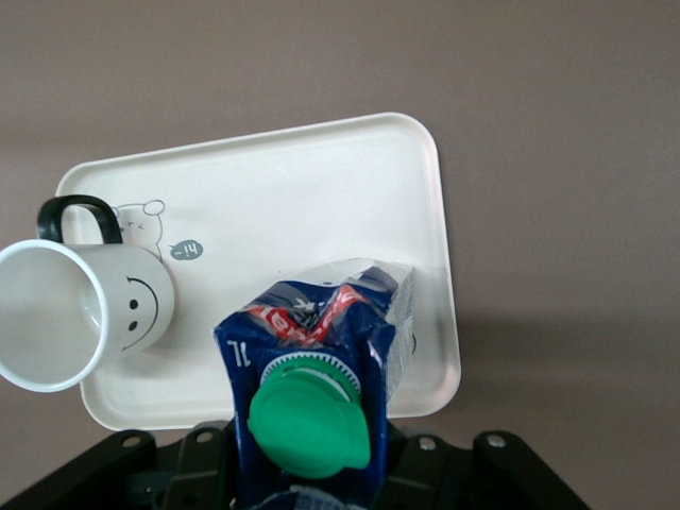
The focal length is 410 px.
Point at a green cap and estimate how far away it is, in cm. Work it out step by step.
Location: (308, 420)
Opposite edges: (290, 356), (320, 477)
Size in pixels = sqrt((320 - 290)^2 + (477 - 356)^2) = 125 px
True size ≈ 3.5 cm
Distance from the camera = focal length * true size / size in pixels = 410 * 3.5 / 125 = 11.5 cm
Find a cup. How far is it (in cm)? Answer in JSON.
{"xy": [83, 307], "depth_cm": 32.9}
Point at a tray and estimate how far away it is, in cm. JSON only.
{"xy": [239, 213], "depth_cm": 32.4}
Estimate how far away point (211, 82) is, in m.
0.324
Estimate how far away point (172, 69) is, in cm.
32.9
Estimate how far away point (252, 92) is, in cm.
32.0
